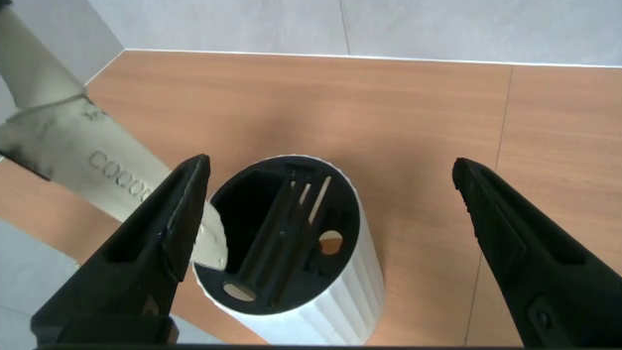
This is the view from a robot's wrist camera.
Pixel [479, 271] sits 37.7 cm from the camera.
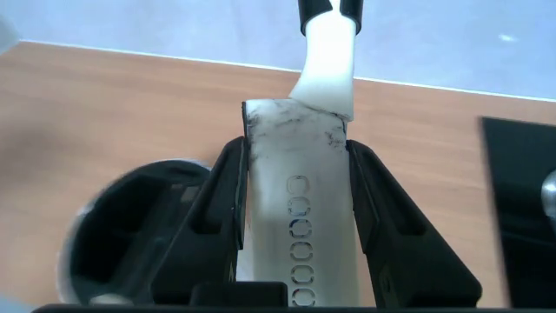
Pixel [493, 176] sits 44.0 cm from the camera.
